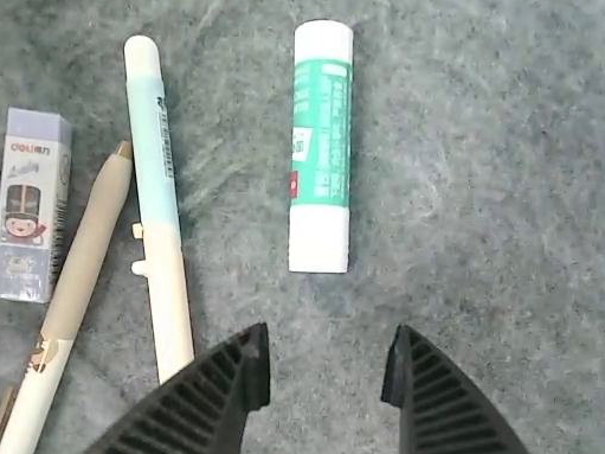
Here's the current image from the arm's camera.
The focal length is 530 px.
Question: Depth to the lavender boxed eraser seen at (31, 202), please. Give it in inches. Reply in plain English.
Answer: Along the camera's viewing axis, the lavender boxed eraser seen at (31, 202) is 6.7 inches out.

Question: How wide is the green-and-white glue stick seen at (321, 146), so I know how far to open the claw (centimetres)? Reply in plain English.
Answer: To fit around the green-and-white glue stick seen at (321, 146), the fingers should spread 1.9 centimetres.

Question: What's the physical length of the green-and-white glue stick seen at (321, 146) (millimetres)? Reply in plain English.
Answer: From one end to the other, the green-and-white glue stick seen at (321, 146) is roughly 85 millimetres.

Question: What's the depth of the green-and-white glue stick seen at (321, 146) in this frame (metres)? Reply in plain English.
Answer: Along the camera's viewing axis, the green-and-white glue stick seen at (321, 146) is 0.177 metres out.

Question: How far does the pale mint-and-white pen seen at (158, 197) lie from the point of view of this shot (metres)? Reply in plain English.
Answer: The pale mint-and-white pen seen at (158, 197) lies at roughly 0.179 metres from the camera.

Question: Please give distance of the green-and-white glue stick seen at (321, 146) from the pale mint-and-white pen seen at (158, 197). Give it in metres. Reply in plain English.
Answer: Straight-line distance, the green-and-white glue stick seen at (321, 146) to the pale mint-and-white pen seen at (158, 197): 0.057 metres.

